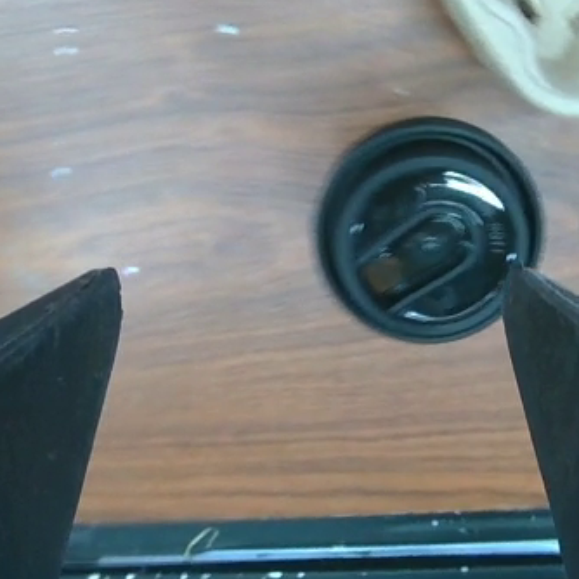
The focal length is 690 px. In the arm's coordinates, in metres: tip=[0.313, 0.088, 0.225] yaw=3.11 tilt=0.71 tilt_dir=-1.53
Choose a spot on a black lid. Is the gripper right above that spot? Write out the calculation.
Black lid: pixel (430, 208)
Where the gripper would land: (330, 192)
Gap right in the picture: about 0.036 m
Gap up in the picture: about -0.004 m
Picture right, in the arm's axes = (cos(yaw), sin(yaw)) = (cos(3.11), sin(3.11)) = (-1.000, 0.032)
Picture up, in the arm's axes = (-sin(yaw), cos(yaw)) = (-0.032, -1.000)
Move = gap right * picture right + gap up * picture up = 0.036 * (-1.000, 0.032) + (-0.004) * (-0.032, -1.000) = (-0.036, 0.005) m
Goal = tip + move = (0.313, 0.088) + (-0.036, 0.005) = (0.277, 0.093) m
Distance to move = sqrt((-0.036)^2 + 0.005^2) = 0.036 m
Lined up (within 0.02 m)? 0.036 >= 0.02, so no
